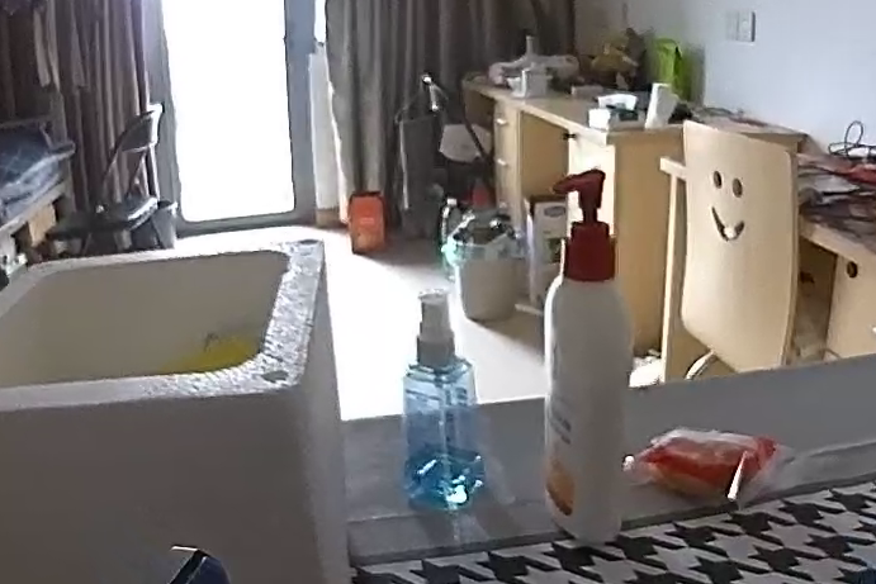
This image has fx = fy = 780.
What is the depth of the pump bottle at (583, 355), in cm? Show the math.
Real size ≈ 4.2 cm
Edge pixels: (545, 355), (632, 356)
Size in pixels = √((632 - 545)² + (356 - 355)²) = 87 px
Distance from the camera = focal length · real size / size in pixels = 780 · 4.2 / 87 = 37.7 cm
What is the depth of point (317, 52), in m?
3.366
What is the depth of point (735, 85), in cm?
218.1
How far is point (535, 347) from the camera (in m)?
2.363
